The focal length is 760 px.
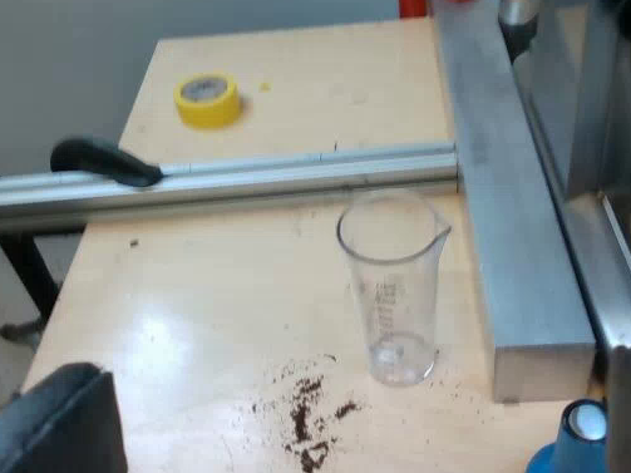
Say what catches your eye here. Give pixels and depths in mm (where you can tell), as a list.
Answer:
- measuring glass [392, 286]
- blue tamper [575, 468]: 344 mm
- bench [310, 59]: 725 mm
- metal rail [509, 211]: 461 mm
- yellow tape roll [206, 98]: 655 mm

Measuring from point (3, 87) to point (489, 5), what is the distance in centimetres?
63.3

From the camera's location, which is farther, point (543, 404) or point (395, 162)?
point (395, 162)

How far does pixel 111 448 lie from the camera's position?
115 mm

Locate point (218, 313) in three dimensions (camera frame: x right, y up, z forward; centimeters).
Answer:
(-6.3, -5.0, 49.9)

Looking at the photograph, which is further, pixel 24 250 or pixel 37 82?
pixel 37 82

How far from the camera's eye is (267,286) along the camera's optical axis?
1.676 ft

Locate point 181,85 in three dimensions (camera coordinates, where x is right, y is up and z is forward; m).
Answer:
(-0.117, 0.132, 0.675)

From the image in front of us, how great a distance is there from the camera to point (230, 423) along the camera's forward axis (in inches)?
17.12

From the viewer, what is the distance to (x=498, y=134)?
1.707 ft

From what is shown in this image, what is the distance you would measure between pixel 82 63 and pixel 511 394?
2.365 ft

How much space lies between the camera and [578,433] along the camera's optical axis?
32.9 centimetres

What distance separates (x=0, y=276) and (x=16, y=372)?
0.283 metres

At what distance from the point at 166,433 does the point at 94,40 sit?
620 mm

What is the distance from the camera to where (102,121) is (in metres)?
0.992

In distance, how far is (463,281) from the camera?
0.490 meters

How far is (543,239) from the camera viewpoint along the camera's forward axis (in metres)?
0.439

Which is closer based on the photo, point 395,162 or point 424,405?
point 424,405
